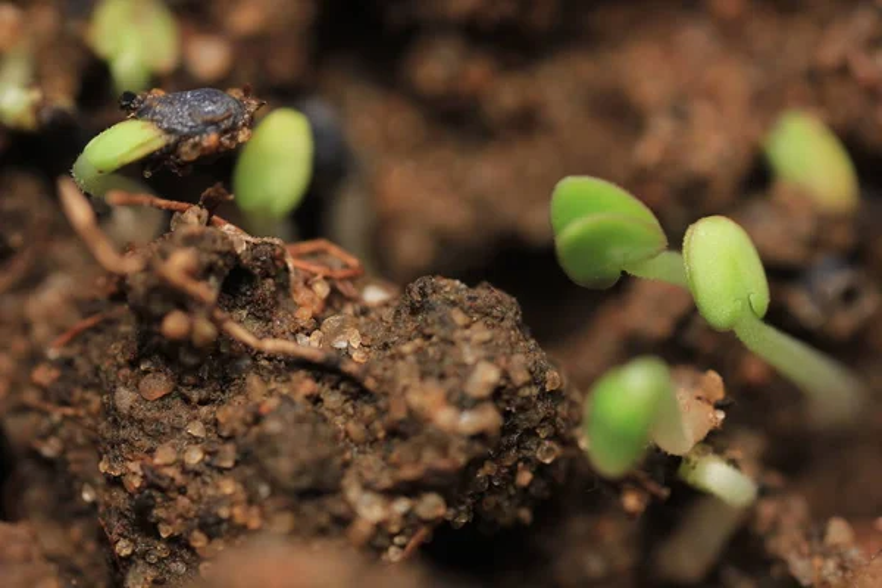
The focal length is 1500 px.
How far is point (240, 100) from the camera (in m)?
0.041
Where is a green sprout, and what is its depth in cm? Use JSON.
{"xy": [701, 271], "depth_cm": 4.0}
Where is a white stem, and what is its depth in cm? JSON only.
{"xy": [697, 541], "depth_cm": 4.7}
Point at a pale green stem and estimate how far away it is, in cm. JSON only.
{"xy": [806, 371], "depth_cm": 4.6}
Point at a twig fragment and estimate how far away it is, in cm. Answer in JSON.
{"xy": [249, 337], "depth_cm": 3.8}
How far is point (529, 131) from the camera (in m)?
0.059
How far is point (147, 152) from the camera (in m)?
0.040
